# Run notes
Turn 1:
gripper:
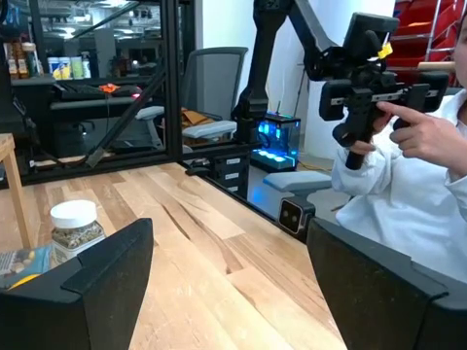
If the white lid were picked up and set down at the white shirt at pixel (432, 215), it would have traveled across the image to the right.
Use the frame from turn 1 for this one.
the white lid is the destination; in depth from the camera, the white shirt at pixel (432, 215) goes closer
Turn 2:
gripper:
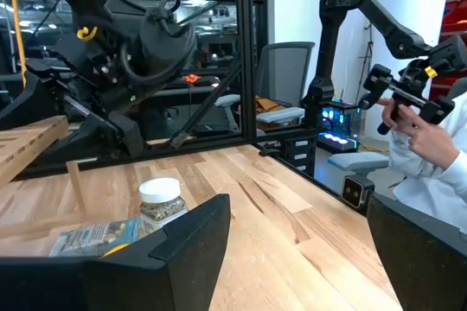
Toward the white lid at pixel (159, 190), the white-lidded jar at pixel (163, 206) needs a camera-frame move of 1 centimeter to the left, 2 centimeters up and 0 centimeters forward.
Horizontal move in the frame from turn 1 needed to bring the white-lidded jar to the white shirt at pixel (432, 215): right.
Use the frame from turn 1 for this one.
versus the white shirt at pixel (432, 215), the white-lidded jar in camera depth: closer
